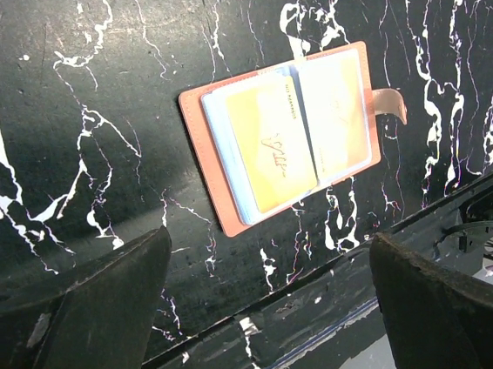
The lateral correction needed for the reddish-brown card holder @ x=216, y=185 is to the left.
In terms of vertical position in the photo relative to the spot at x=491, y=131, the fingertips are further down.
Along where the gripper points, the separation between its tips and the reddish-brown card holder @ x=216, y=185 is 7 cm.
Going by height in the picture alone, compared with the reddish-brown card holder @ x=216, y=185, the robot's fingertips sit lower.
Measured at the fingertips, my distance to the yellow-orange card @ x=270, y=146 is 10 cm.
